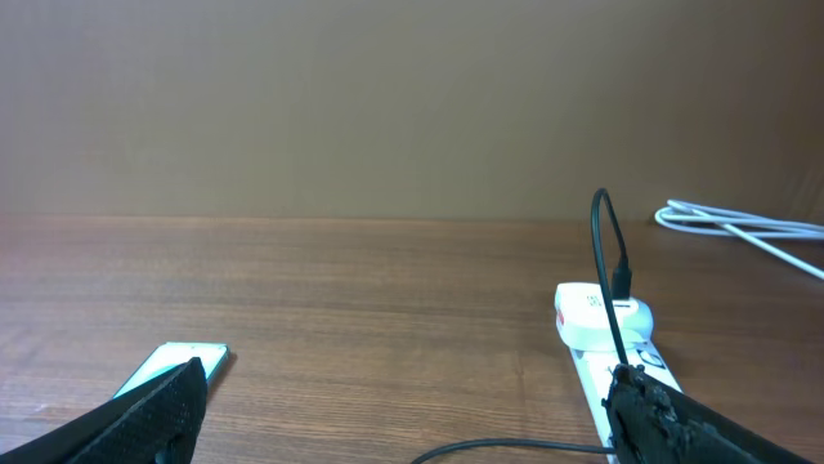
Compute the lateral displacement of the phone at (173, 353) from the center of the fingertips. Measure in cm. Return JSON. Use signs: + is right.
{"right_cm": -21.1}
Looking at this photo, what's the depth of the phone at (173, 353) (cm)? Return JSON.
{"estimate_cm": 37.0}
